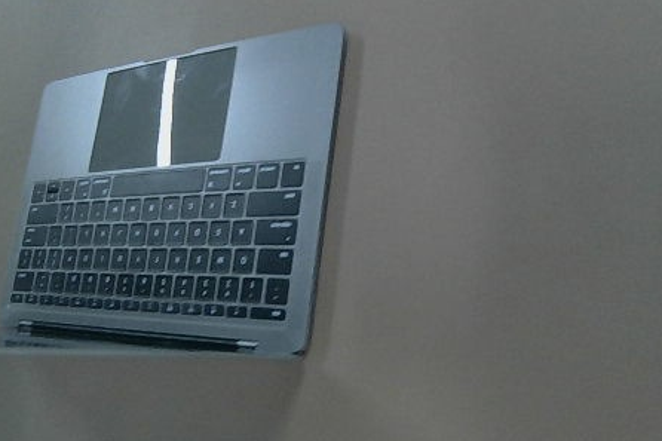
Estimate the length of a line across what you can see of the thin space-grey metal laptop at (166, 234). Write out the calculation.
Actual span ≈ 21.4 cm
Opposite edges: (153, 345), (188, 52)
Span in pixels = sqrt((188 - 153)^2 + (345 - 52)^2) = 295 px
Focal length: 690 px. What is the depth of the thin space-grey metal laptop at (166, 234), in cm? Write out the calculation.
Depth = focal length * actual span / span in pixels = 690 * 21.4 / 295 = 50.1 cm
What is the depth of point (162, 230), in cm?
47.7
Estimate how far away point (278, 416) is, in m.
0.40
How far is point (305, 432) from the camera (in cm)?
39.1
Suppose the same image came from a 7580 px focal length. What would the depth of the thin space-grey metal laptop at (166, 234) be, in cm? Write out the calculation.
Depth = focal length * actual span / span in pixels = 7580 * 21.4 / 295 = 549.9 cm
